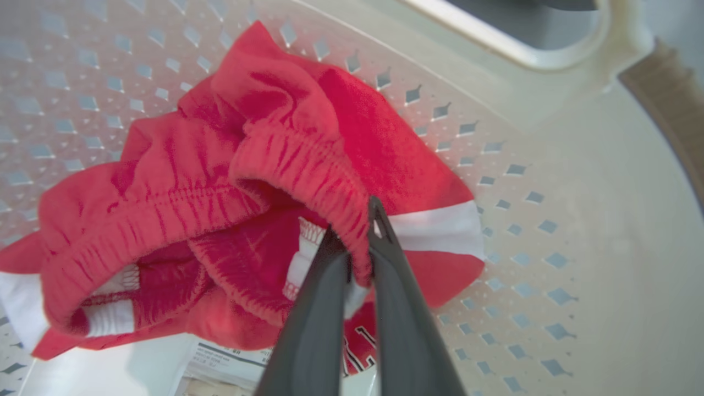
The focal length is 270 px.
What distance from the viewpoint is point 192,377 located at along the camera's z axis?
0.145m

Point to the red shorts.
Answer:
(192,181)

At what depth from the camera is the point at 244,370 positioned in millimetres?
147

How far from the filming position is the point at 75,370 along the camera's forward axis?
0.436 ft

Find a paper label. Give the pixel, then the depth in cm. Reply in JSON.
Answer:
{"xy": [231, 363], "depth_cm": 14.6}

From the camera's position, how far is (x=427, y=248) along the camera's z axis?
127 mm

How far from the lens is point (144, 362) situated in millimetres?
144
